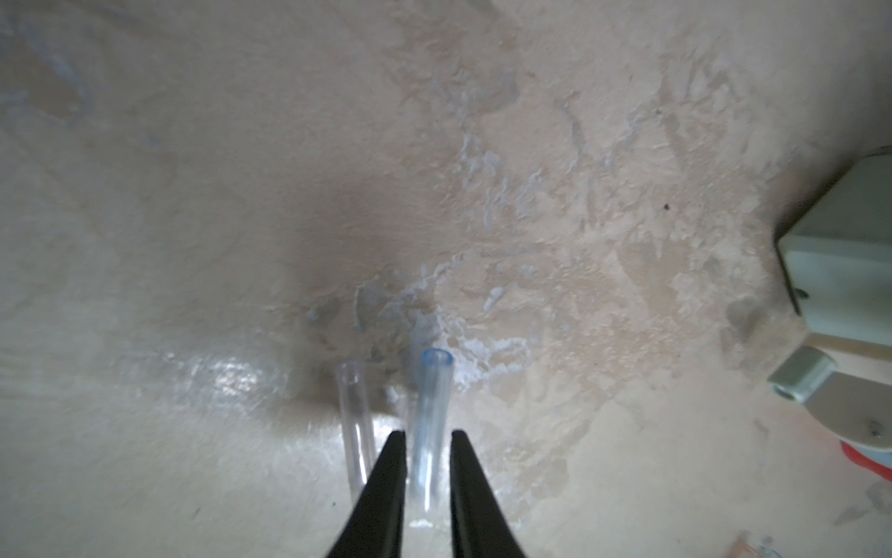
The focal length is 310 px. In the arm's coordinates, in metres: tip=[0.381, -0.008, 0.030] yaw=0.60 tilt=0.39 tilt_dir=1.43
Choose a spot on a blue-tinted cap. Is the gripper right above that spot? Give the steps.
Blue-tinted cap: pixel (432, 401)
Where the gripper would land: (422, 422)
Gap right in the image: about 0.004 m
Gap up in the image: about 0.007 m
Image right, in the arm's axes = (cos(yaw), sin(yaw)) = (cos(0.60), sin(0.60)) = (0.825, 0.565)
Image up, in the arm's axes = (-sin(yaw), cos(yaw)) = (-0.565, 0.825)
Move = gap right * image right + gap up * image up = 0.004 * (0.825, 0.565) + 0.007 * (-0.565, 0.825) = (-0.001, 0.008) m
Target = tip + move = (0.381, -0.008) + (-0.001, 0.008) = (0.380, 0.000) m
Distance to move = sqrt((-0.001)^2 + 0.008^2) = 0.008 m
Lined up (within 0.02 m)? 0.008 < 0.02, so yes
